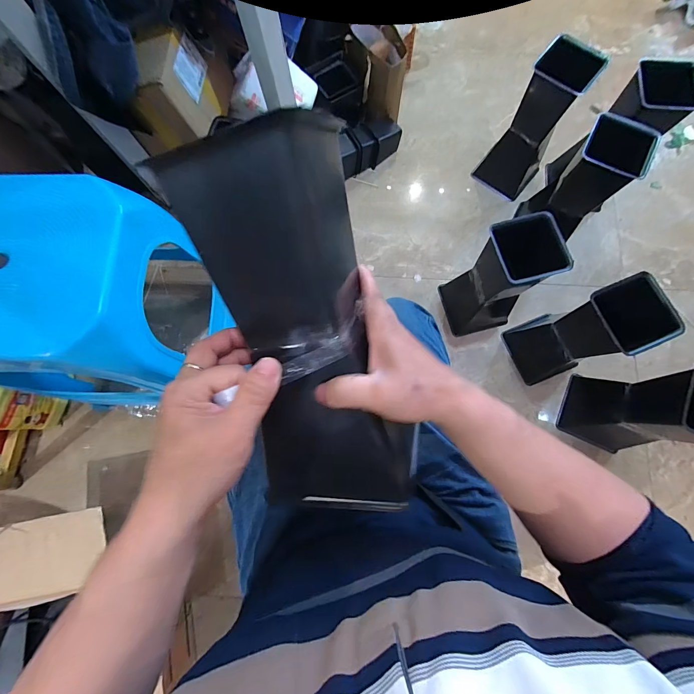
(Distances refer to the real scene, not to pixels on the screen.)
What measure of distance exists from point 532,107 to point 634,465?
2.803 feet

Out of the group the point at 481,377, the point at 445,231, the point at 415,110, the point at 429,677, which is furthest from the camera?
the point at 415,110

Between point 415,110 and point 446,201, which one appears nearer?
point 446,201

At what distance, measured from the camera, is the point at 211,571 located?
0.746 m

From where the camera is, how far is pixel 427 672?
6.90 inches

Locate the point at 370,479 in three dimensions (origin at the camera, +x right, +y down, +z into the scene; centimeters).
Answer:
(2.0, 11.4, 28.1)

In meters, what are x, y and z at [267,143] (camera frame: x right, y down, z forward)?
(-0.047, -0.120, 0.191)

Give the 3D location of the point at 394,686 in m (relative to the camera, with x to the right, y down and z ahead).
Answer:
(0.025, 0.180, 0.172)

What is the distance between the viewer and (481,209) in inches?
36.26

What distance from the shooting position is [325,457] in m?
0.286

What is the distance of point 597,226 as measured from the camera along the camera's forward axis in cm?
89.5

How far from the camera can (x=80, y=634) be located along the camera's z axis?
0.669 ft

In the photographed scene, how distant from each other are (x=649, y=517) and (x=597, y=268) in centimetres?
83.2

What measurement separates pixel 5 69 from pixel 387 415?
96.1 cm

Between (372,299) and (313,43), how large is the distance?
3.366ft

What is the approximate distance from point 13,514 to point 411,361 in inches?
41.73

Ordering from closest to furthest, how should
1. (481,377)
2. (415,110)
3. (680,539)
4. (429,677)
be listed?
1. (429,677)
2. (680,539)
3. (481,377)
4. (415,110)

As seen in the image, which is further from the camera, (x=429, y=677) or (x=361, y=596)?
(x=361, y=596)

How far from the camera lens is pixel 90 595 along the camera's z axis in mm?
204

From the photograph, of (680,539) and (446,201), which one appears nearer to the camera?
(680,539)

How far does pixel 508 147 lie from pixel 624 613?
949mm

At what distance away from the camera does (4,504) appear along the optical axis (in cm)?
76.1

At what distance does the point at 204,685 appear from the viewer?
0.203m
